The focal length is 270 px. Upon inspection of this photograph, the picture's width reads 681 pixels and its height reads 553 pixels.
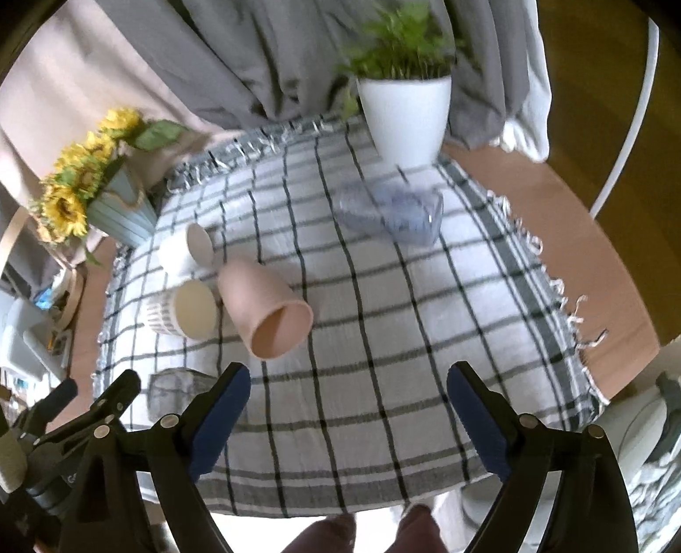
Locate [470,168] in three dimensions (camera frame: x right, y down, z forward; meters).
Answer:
(0.215, -0.183, 0.389)

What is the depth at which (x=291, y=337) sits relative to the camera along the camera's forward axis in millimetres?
286

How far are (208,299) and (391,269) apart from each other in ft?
0.750

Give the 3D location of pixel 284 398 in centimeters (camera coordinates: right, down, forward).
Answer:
(-5.8, 12.4, 25.4)

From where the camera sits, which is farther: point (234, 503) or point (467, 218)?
point (467, 218)

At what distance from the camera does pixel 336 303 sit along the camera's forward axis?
0.302m

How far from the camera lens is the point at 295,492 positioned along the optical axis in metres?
0.198

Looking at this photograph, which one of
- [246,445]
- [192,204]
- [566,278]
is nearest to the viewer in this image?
[246,445]

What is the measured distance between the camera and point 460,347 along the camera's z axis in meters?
0.247

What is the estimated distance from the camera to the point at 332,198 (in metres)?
0.394

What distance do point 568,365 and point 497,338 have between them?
0.096 m

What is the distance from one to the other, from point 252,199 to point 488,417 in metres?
0.448

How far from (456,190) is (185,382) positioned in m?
0.406

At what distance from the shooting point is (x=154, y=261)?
0.412m

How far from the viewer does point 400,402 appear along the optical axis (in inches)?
9.12

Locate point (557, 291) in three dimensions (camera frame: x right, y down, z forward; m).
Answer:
(0.259, 0.014, 0.248)

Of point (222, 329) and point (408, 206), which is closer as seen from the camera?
point (408, 206)

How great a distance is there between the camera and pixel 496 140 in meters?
0.409

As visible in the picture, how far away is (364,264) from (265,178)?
0.271 meters

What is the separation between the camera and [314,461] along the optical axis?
214 millimetres

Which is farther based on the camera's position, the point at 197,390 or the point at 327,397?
the point at 327,397

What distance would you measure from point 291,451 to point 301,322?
137 mm

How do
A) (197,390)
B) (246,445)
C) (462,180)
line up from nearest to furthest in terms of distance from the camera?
(197,390), (246,445), (462,180)
